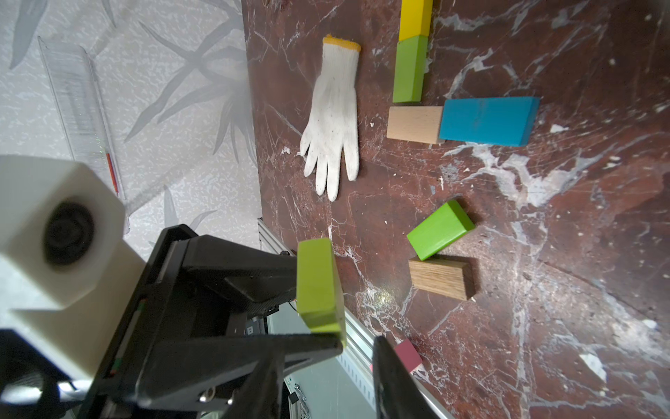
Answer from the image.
Is the gap between the fingertips and the white glove smaller than 20 cm?
No
